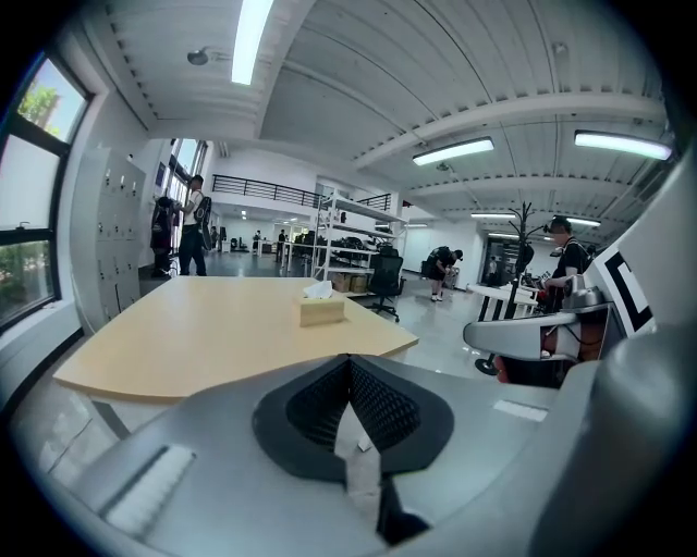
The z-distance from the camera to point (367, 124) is 6.0 ft.
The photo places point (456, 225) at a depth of 16.1 ft.
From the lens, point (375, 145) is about 7.5 ft away.
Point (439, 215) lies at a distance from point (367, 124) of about 12.9 ft.
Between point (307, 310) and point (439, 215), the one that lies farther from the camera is point (439, 215).
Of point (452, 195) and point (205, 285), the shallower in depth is point (205, 285).
